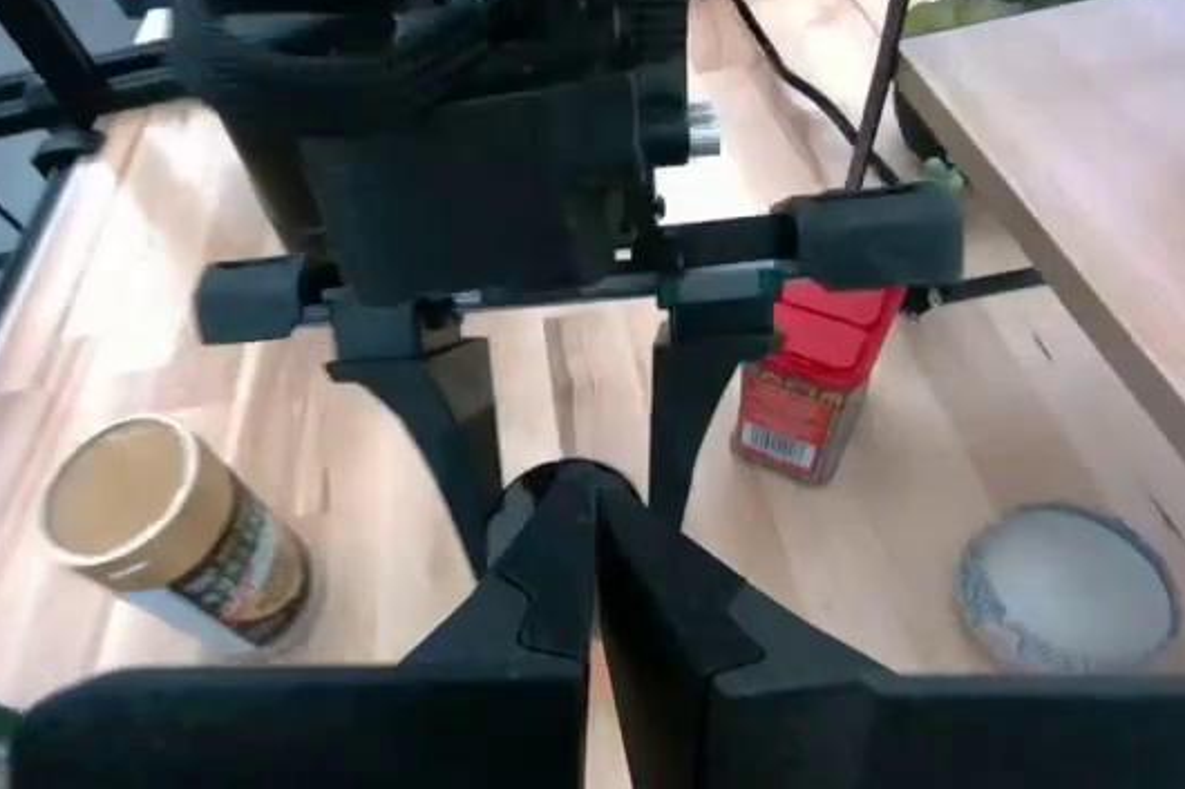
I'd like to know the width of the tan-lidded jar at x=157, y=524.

Maybe 5.8 cm.

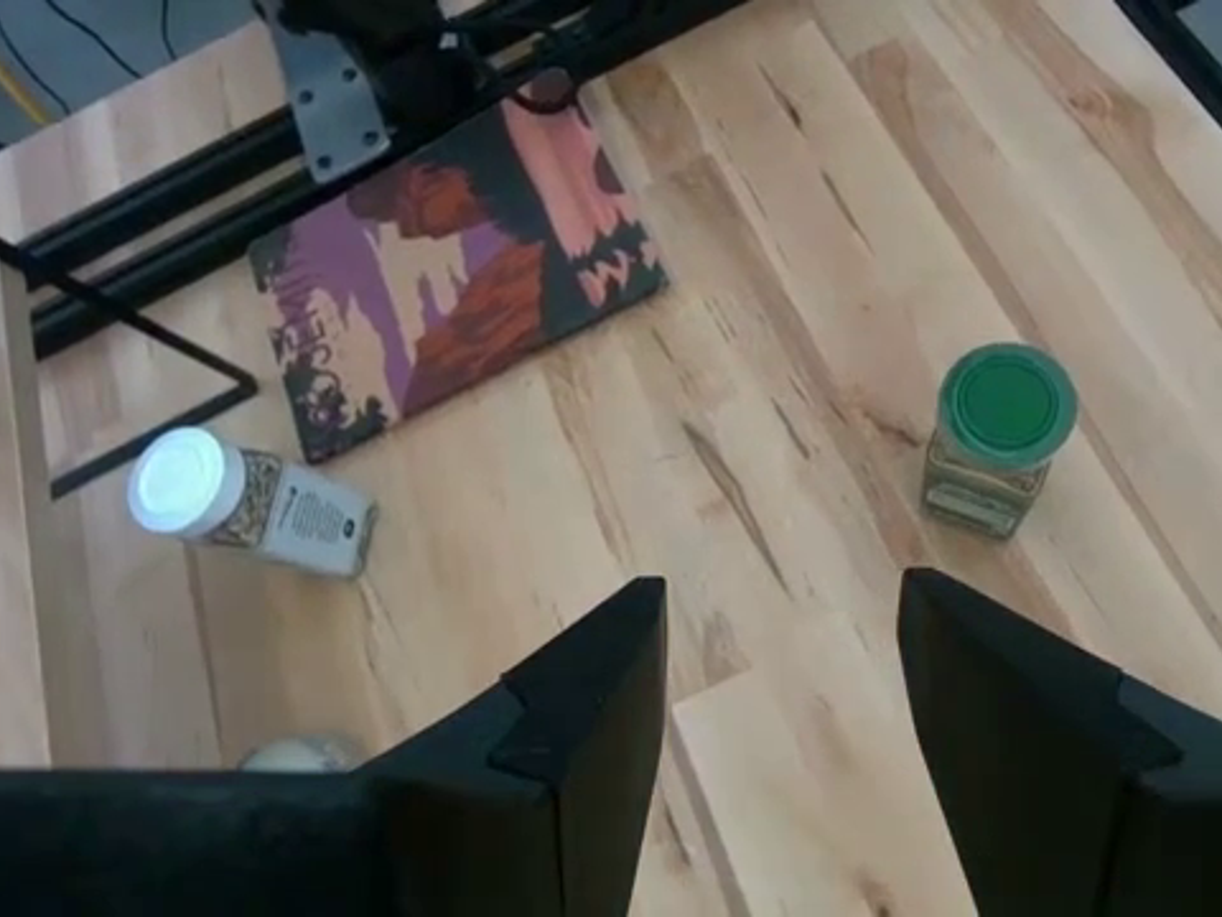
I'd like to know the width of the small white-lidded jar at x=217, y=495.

Maybe 4.2 cm.

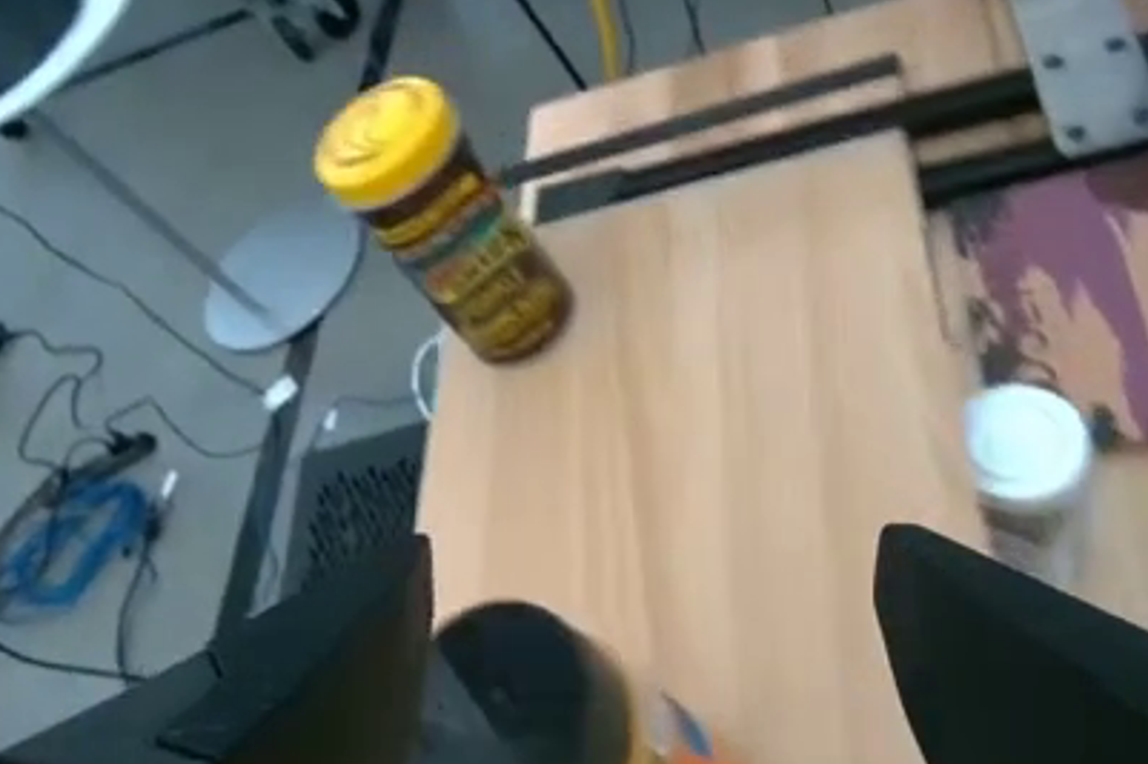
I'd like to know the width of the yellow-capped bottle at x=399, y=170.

Maybe 4.3 cm.

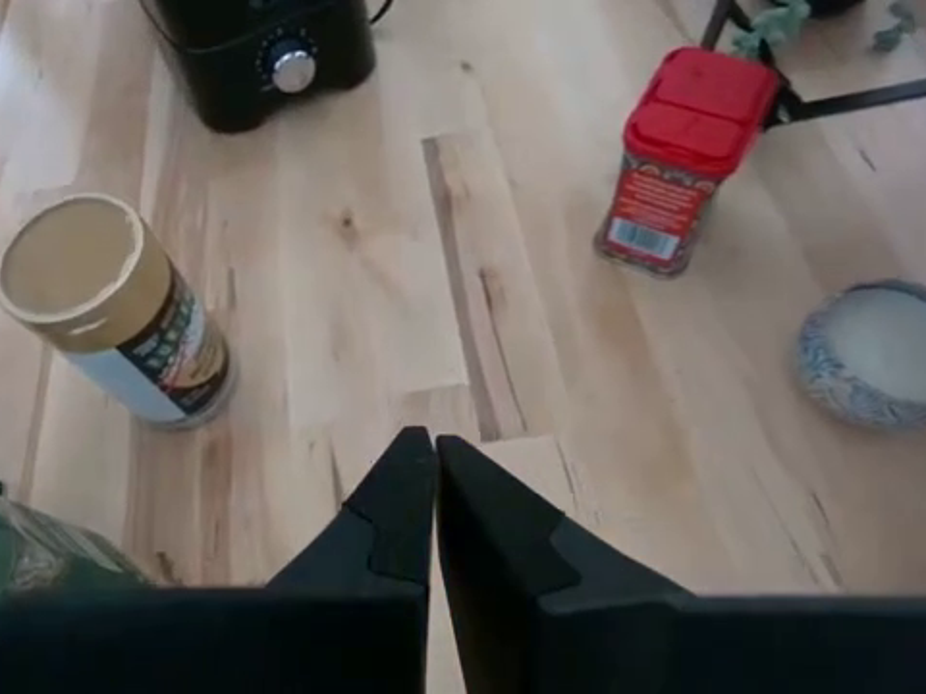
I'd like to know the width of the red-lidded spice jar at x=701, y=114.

Maybe 4.3 cm.

